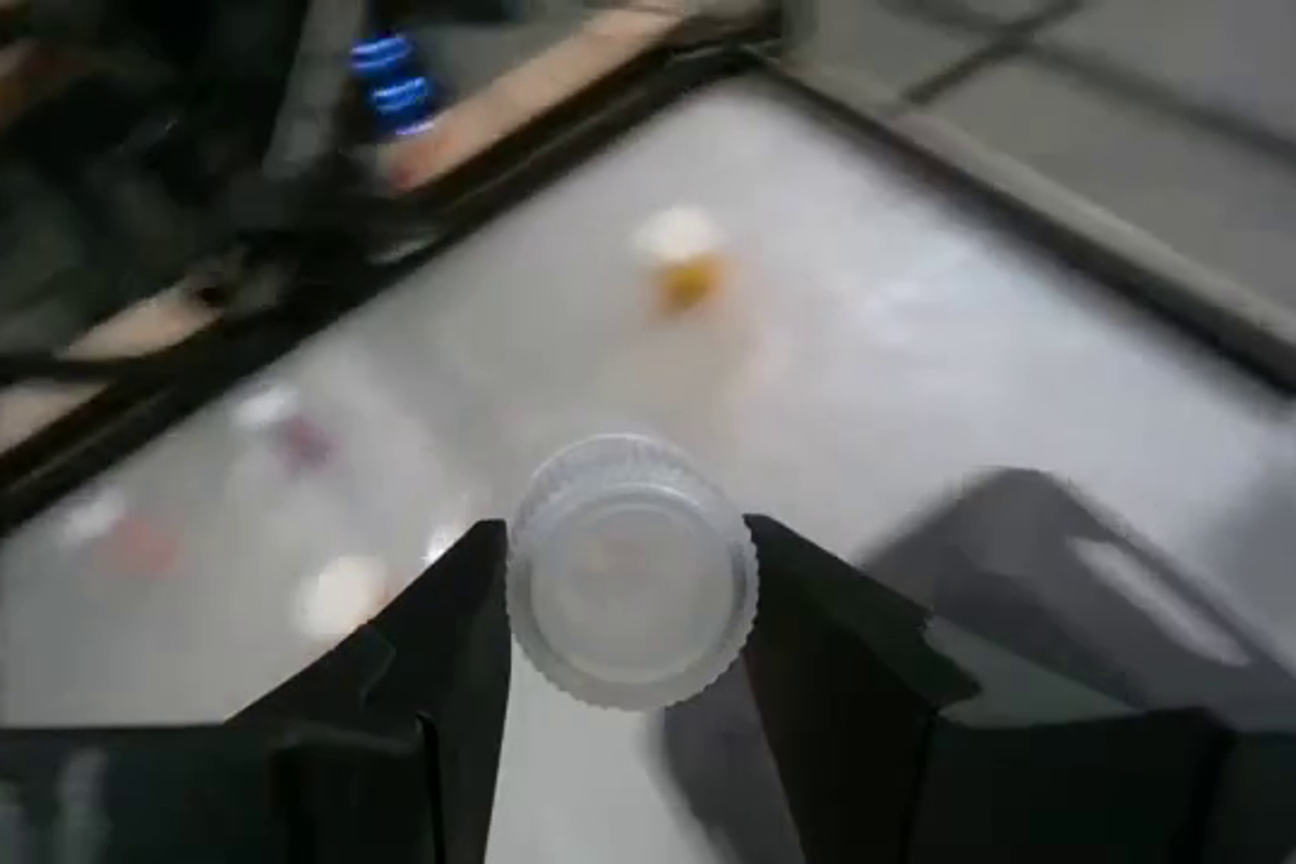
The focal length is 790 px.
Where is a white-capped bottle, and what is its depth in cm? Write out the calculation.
Pixel: (622, 572)
Edges: (507, 572), (757, 572)
Apparent size = 757 - 507 = 250 px
True size ~ 2.9 cm
Distance = focal length * true size / apparent size = 790 * 2.9 / 250 = 9.2 cm
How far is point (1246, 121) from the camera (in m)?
1.388
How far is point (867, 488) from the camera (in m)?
0.403
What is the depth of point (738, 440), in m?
0.443
